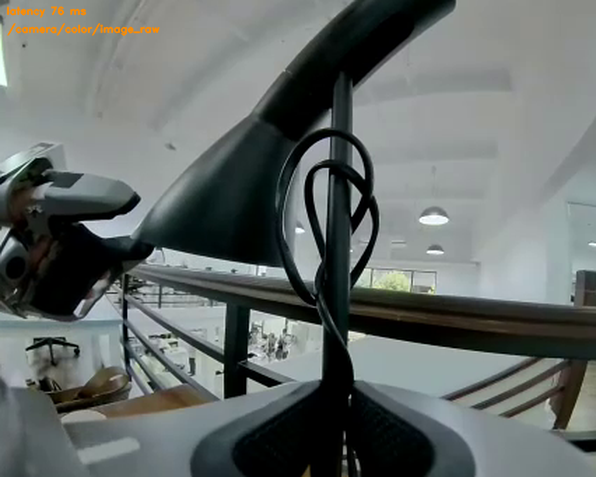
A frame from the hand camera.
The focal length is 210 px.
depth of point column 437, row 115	260 cm
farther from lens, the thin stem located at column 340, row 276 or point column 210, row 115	point column 210, row 115
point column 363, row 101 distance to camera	286 cm
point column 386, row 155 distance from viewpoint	373 cm
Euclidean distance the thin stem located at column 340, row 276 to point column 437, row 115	369 cm
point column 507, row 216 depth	230 cm
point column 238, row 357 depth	52 cm
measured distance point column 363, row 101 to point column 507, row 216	275 cm
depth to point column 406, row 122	294 cm
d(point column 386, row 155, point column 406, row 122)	84 cm
